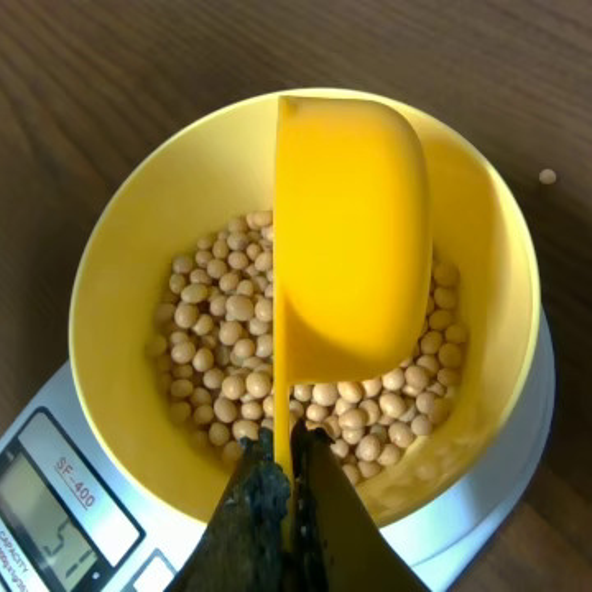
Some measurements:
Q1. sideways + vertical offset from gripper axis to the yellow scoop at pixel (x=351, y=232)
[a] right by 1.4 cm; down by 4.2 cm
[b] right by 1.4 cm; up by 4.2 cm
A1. b

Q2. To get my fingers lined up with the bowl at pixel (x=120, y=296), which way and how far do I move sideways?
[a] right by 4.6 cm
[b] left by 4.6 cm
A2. b

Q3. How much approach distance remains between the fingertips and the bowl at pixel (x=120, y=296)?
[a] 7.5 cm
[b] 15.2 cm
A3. a

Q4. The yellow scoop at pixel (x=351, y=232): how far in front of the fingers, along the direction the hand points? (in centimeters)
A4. 1.6 cm

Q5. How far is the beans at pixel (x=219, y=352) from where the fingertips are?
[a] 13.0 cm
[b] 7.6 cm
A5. b

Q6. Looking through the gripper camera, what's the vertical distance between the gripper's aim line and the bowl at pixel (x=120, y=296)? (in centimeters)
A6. up by 0.3 cm

